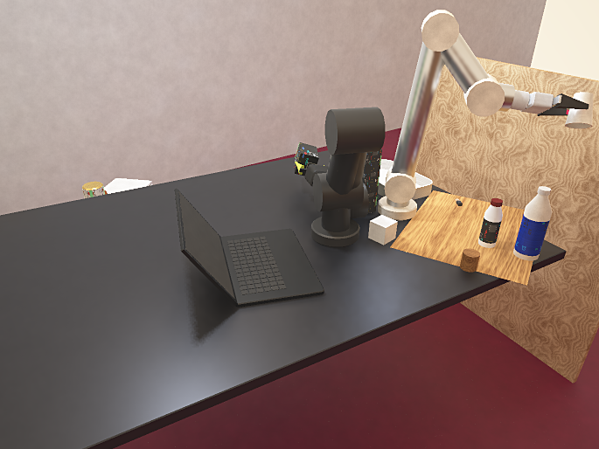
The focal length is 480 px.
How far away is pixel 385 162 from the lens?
6.191 ft

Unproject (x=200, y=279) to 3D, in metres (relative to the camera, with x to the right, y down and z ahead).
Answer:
(-0.256, 0.142, 1.230)

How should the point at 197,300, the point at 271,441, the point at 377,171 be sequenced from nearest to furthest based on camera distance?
the point at 197,300 → the point at 377,171 → the point at 271,441

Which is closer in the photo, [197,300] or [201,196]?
[197,300]

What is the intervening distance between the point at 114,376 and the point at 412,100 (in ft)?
3.454

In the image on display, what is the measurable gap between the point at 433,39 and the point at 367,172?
1.372 feet

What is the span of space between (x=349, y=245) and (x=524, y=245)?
0.475m

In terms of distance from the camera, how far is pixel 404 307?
1.142 m

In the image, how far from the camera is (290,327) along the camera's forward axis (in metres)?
1.073

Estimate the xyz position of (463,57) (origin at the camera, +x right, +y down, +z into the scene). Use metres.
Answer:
(0.435, -0.443, 1.277)

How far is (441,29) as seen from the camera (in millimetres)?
1255

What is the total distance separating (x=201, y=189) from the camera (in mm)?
1712

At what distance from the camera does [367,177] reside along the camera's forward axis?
150.1 centimetres

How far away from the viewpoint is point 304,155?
162.5 centimetres

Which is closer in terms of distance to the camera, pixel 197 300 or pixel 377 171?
pixel 197 300

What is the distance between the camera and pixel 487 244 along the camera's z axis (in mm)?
1386

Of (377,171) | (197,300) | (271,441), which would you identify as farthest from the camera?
(271,441)

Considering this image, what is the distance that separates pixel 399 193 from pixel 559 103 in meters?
0.486

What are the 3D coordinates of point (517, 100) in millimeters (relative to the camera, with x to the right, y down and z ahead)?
(585, -333, 1301)

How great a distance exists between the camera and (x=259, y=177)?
1.817 meters

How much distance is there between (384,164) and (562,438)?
3.780ft

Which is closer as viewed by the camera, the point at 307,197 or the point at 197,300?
the point at 197,300

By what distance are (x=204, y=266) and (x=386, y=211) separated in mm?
689
